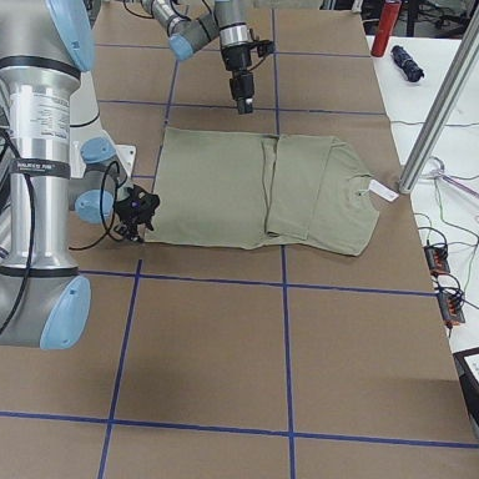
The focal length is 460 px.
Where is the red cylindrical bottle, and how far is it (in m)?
(388, 19), 1.982 m
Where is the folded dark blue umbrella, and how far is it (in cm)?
(402, 59), 203.3 cm
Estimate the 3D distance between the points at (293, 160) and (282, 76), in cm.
52.6
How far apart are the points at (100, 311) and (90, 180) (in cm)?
34.4
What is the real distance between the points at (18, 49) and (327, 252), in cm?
93.4
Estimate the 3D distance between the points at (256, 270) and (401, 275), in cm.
39.5
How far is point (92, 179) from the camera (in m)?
1.011
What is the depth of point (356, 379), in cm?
108.3
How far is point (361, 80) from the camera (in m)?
1.814
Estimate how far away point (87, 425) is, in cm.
101.4
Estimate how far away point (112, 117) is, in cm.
165.6
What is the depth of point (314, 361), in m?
1.109
